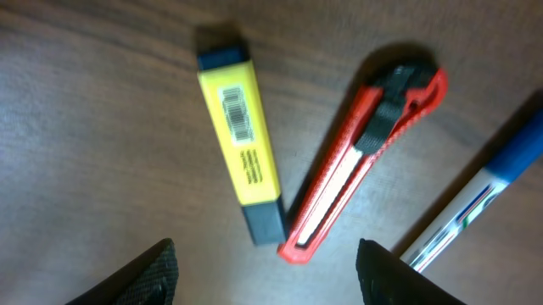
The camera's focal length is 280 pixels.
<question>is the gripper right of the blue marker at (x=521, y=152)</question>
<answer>no</answer>
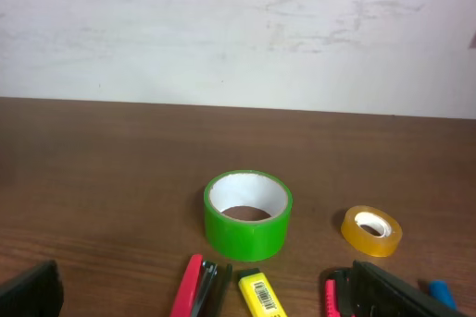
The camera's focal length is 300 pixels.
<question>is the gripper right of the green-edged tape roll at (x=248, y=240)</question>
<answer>no</answer>
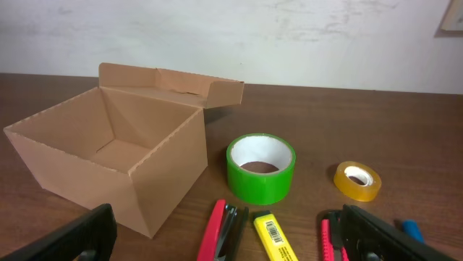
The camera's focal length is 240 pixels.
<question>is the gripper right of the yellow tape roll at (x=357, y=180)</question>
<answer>no</answer>
